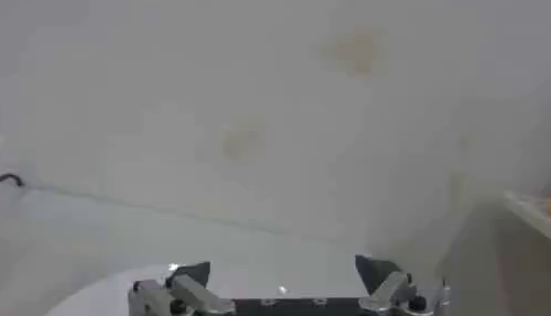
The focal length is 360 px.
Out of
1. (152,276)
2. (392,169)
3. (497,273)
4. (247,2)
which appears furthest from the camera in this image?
(497,273)

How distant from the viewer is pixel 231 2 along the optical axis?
519 millimetres

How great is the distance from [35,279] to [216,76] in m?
0.36

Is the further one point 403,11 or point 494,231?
point 494,231

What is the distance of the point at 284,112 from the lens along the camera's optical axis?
565 mm

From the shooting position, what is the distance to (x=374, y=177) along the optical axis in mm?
597

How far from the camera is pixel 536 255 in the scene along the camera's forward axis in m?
0.64

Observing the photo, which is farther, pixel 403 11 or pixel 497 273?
pixel 497 273

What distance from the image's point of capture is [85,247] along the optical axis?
477 millimetres

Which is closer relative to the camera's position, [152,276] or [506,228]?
[152,276]

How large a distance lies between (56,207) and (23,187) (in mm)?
97

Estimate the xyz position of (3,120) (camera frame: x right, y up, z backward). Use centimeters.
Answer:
(-44.2, 6.1, -57.3)

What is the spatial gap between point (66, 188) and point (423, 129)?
0.60 m

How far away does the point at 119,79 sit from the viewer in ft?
1.81

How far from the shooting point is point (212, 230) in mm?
584

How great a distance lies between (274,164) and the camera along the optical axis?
58.9 cm

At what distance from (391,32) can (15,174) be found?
65.0cm

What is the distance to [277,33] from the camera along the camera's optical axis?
1.744 ft

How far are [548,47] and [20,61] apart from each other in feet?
2.59

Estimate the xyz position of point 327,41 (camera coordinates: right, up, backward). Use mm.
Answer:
(76, 169, -534)

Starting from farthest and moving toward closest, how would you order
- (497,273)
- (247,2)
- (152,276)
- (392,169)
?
(497,273)
(392,169)
(247,2)
(152,276)

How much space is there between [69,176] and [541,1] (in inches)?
30.24

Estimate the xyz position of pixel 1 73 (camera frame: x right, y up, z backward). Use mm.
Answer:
(-426, 132, -552)
